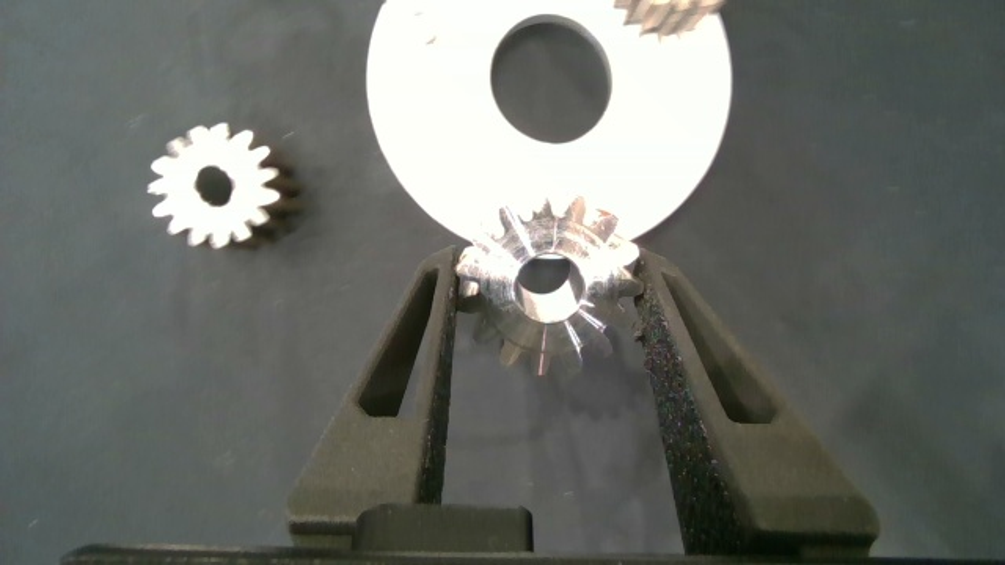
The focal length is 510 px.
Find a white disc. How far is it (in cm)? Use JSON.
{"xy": [468, 165], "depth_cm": 19.4}
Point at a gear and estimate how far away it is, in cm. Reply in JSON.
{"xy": [222, 190], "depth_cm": 18.0}
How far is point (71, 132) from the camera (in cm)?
19.6
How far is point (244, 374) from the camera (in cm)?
20.0
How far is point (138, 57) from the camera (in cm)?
19.6
